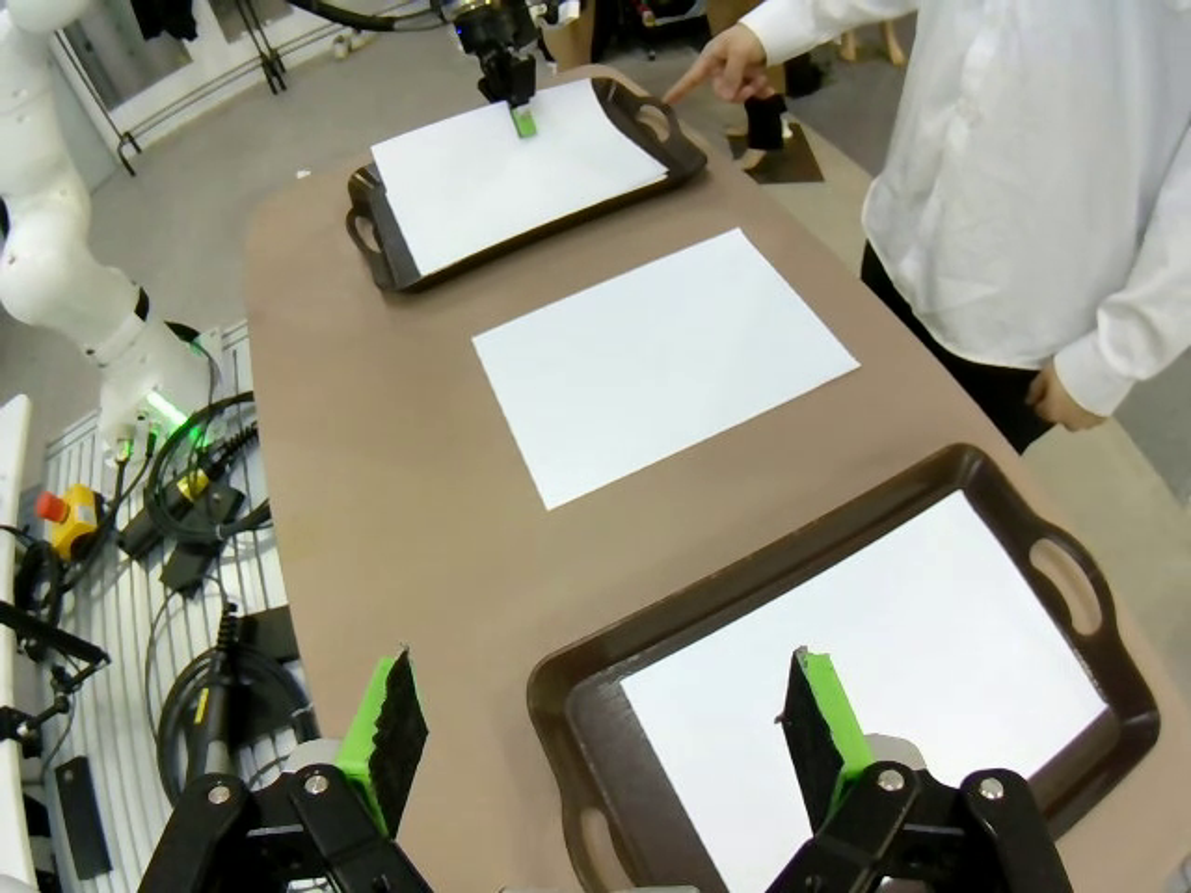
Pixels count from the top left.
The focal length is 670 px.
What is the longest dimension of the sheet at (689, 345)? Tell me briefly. 11.6 inches, roughly.
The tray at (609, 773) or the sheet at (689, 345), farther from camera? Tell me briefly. I'd go with the sheet.
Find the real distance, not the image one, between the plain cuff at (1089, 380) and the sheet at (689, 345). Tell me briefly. Approximately 15.5 inches.
